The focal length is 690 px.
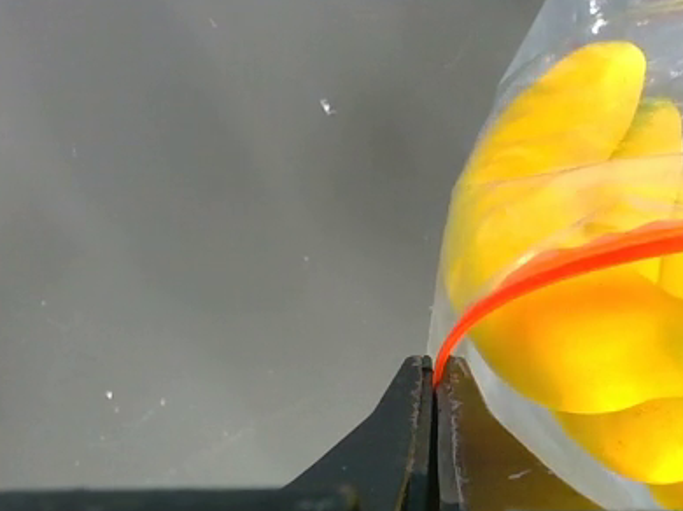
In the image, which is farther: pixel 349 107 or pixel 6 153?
pixel 349 107

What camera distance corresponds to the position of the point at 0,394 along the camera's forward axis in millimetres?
287

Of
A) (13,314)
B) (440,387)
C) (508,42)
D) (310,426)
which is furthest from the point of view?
(508,42)

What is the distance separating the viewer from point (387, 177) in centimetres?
32.7

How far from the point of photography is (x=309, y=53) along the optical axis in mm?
318

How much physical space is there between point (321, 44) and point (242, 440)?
18.2cm

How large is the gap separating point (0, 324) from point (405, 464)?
9.67 inches

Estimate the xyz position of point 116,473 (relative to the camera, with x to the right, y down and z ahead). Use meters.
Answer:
(-0.093, 0.092, 0.296)

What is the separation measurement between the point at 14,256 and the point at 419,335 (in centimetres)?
17.6

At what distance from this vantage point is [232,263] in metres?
0.309

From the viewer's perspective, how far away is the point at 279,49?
0.315m

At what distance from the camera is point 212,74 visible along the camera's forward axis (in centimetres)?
30.8

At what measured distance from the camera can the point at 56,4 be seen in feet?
0.963

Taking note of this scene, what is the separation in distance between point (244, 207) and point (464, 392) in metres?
0.209

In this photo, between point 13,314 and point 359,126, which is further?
point 359,126

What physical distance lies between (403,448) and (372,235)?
236 millimetres

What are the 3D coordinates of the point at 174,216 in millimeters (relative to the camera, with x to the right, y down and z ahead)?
(-70, -16, 303)

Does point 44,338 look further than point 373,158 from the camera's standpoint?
No

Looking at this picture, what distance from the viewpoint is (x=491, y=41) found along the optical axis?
1.117 feet

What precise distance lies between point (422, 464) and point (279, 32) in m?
0.262

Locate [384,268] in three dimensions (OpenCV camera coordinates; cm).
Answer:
(2.1, 0.6, 32.6)

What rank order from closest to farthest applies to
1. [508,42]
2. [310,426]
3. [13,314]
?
[13,314], [310,426], [508,42]

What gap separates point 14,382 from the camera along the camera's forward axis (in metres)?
0.288
